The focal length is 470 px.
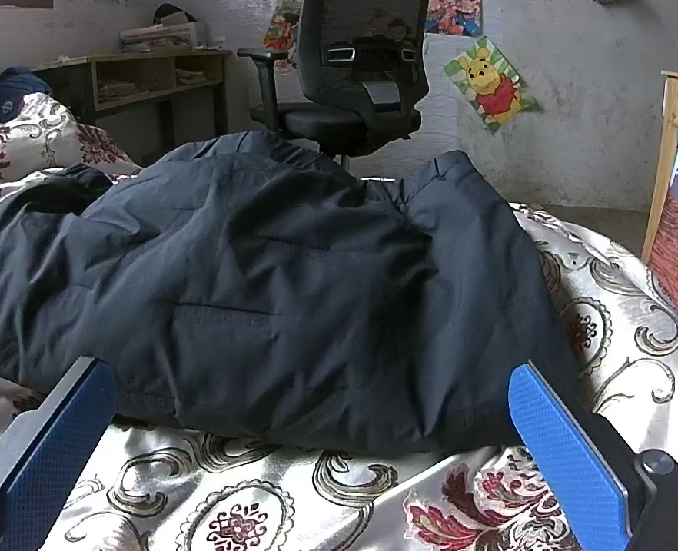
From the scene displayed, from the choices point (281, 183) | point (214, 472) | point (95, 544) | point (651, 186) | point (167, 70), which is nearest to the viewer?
point (95, 544)

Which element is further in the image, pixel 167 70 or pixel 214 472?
pixel 167 70

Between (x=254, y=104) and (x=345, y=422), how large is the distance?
2.070 m

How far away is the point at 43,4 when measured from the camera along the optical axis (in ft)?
3.821

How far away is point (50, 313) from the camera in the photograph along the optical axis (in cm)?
29.5

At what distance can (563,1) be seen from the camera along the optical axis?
165.8cm

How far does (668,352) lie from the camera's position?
29.0 cm

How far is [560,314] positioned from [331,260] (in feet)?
0.676

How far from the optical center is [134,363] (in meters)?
0.284

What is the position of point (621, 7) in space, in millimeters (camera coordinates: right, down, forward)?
(1322, -1172, 1603)

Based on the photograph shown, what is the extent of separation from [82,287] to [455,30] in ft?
6.520

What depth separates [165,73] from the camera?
146.4 centimetres

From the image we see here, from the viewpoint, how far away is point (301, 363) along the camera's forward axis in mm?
290

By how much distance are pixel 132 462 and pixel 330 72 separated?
1143 millimetres

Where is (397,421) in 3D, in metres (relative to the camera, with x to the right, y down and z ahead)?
(0.037, 0.093, 0.288)

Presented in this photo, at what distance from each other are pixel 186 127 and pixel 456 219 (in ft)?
6.923

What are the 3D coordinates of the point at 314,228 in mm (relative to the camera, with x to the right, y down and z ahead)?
(-19, -36, 357)

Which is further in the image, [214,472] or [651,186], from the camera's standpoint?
[651,186]

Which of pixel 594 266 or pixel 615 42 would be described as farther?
pixel 615 42

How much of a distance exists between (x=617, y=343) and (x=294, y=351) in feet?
0.820

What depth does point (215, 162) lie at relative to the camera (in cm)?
37.8

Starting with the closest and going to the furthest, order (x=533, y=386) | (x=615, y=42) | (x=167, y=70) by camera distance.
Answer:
(x=533, y=386), (x=167, y=70), (x=615, y=42)

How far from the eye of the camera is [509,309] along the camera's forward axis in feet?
1.029
